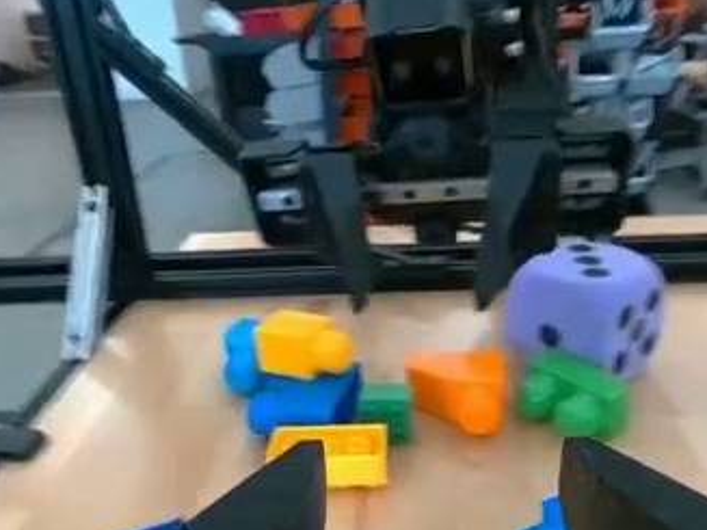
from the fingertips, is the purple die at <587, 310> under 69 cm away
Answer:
Yep.
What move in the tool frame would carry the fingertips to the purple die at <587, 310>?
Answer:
Right 12.1 cm, down 7.6 cm, forward 31.9 cm.
